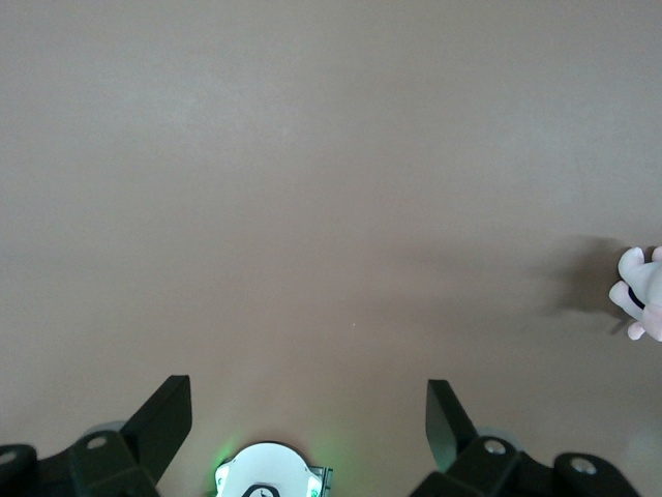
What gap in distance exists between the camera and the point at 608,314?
2.042 ft

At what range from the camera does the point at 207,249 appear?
2.063ft

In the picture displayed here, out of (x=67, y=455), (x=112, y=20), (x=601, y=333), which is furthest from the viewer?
(x=601, y=333)

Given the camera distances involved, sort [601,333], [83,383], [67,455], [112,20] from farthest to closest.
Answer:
[83,383], [601,333], [112,20], [67,455]

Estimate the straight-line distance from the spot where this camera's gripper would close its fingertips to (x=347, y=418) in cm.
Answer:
56.0

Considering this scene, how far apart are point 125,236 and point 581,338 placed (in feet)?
2.430

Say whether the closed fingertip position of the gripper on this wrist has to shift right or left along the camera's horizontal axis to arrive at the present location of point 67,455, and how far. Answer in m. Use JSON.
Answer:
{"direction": "left", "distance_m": 0.059}

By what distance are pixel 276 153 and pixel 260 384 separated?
0.378 metres

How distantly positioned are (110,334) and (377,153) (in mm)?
526

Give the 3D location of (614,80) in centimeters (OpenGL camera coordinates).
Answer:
(39.3, 24.2, -55.6)

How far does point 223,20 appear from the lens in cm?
56.2

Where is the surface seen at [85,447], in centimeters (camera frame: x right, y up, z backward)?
(-6.4, -5.0, -10.2)

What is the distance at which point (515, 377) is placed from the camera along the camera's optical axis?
2.128 ft

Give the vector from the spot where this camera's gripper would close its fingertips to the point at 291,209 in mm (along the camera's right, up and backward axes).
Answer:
(-55, 128, -447)

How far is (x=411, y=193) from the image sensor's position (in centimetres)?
59.8

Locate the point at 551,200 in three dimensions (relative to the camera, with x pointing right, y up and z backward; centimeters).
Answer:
(32.4, 7.8, -59.2)

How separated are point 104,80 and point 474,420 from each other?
786 mm

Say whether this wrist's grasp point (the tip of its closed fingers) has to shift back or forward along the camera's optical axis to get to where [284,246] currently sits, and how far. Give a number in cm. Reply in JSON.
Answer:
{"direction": "forward", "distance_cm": 45.9}

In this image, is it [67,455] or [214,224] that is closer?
[67,455]

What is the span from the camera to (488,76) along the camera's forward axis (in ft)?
1.843

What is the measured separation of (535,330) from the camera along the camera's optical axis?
632 mm

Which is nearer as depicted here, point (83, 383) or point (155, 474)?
point (155, 474)

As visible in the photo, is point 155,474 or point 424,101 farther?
point 424,101

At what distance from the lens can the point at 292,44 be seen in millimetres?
565

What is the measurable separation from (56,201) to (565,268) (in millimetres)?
797

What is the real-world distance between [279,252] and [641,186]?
0.546 metres

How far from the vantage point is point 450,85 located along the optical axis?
566mm
